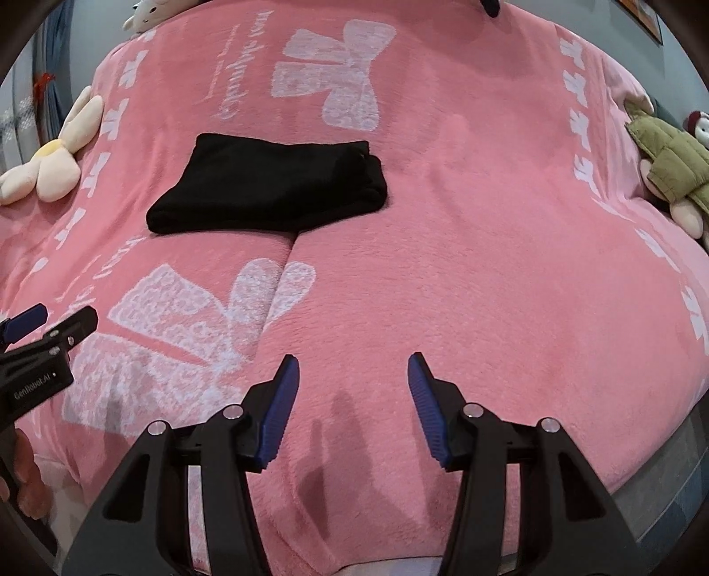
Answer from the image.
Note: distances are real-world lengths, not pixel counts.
pixel column 410, row 349 to pixel column 387, row 157 straight line: 34.1cm.
depth of pixel column 410, row 349: 17.9cm.
pixel column 418, row 391 distance from lens: 10.2cm.
farther one between pixel column 387, row 157 and pixel column 264, row 336: Pixel column 387, row 157.
nearer item, pixel column 153, row 325 vs pixel column 431, row 205: Pixel column 153, row 325.
depth to pixel column 313, row 233: 30.7cm.
